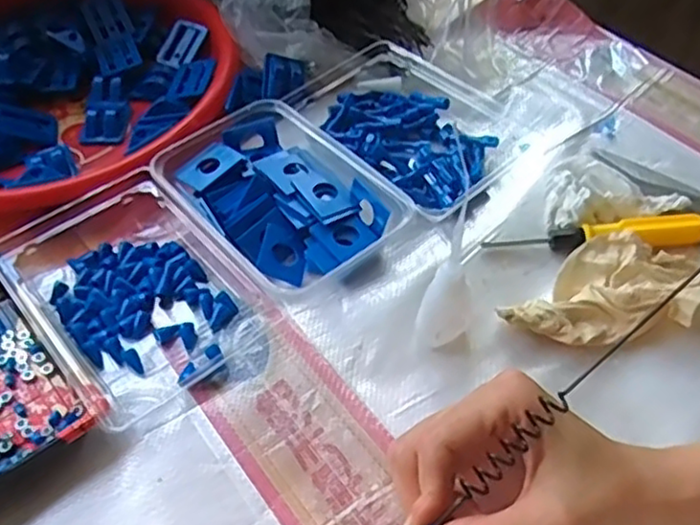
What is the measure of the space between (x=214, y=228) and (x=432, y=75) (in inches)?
8.77

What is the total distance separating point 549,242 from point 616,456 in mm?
180

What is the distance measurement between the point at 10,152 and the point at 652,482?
0.49 metres

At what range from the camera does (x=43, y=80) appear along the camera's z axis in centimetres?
58.2

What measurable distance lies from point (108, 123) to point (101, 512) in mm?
313

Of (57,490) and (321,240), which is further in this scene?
(321,240)

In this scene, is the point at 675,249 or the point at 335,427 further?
the point at 675,249

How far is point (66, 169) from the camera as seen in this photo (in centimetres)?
50.9

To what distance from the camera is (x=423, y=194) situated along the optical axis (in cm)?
48.9

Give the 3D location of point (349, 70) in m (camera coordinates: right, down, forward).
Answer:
(-0.001, -0.164, 0.583)

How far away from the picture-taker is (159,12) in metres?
0.62

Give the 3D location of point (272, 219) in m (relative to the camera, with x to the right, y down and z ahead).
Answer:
(-0.053, -0.029, 0.465)

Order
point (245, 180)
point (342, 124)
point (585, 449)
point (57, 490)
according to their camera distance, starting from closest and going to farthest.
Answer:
point (585, 449) < point (57, 490) < point (245, 180) < point (342, 124)

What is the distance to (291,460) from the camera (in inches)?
14.59

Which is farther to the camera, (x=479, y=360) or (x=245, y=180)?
(x=245, y=180)

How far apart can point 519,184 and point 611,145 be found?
0.275 feet

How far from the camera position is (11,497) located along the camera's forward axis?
0.37 metres

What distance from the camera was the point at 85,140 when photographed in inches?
21.61

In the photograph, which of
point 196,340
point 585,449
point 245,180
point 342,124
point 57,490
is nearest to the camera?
point 585,449

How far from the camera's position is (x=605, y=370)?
1.303ft

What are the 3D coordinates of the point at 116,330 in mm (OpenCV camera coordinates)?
(-146, 42, 427)

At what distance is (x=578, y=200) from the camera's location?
1.484ft

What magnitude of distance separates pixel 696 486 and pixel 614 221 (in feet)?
0.69
